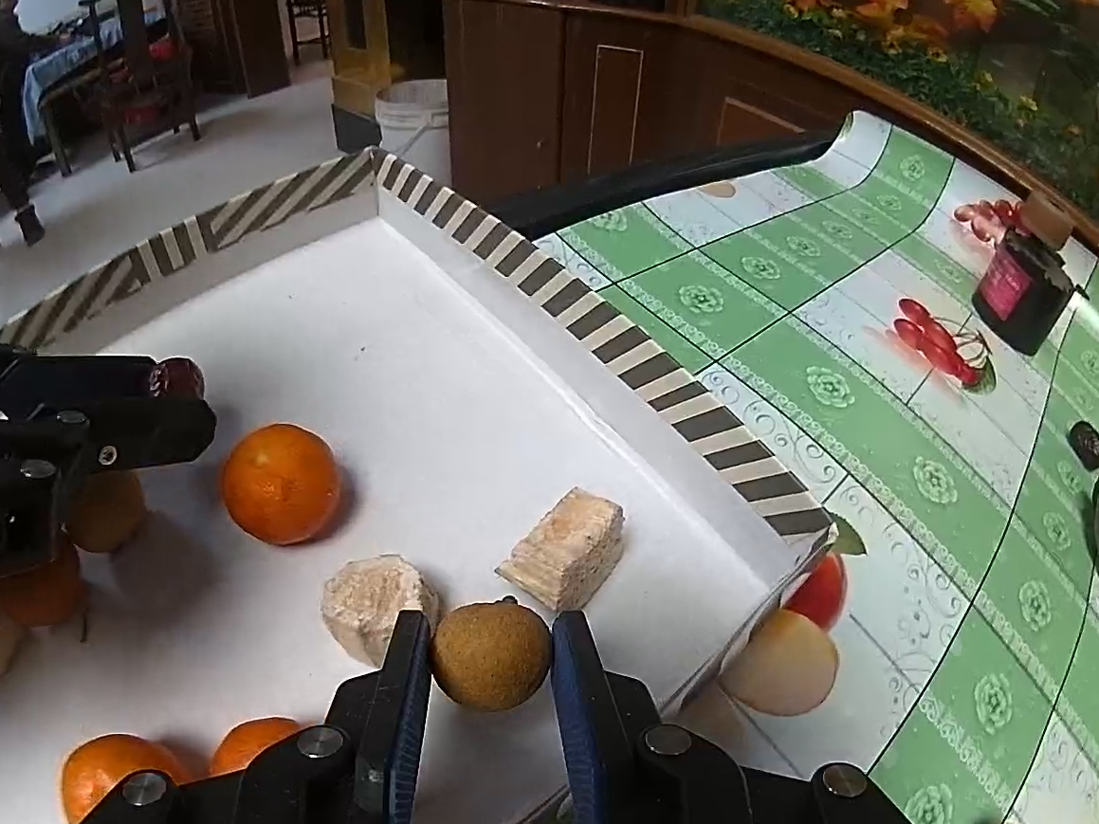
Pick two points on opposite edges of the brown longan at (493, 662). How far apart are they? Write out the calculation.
Real size: about 2.2 cm
Endpoints: (483, 602), (501, 711)
Size in pixels = sqrt((501 - 483)^2 + (711 - 602)^2) = 110 px
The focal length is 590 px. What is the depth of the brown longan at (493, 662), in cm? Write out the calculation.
Distance from the camera = focal length * real size / size in pixels = 590 * 2.2 / 110 = 11.8 cm
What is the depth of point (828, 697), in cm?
13.5
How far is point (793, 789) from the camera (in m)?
0.07
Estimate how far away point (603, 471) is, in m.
0.17
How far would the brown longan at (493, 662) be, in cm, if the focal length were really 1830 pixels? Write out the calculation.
Distance from the camera = focal length * real size / size in pixels = 1830 * 2.2 / 110 = 36.6 cm
